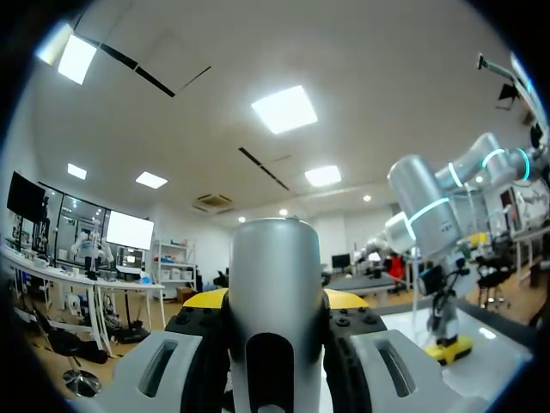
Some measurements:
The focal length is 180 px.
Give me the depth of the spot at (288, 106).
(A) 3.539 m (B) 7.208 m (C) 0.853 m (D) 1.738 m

D

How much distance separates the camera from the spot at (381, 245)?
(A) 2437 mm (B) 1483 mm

B

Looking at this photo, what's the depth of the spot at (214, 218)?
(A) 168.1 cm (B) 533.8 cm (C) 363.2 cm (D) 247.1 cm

B

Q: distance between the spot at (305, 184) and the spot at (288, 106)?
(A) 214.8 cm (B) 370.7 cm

A

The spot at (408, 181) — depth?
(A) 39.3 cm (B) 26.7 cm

B

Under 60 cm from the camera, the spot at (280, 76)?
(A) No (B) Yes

A

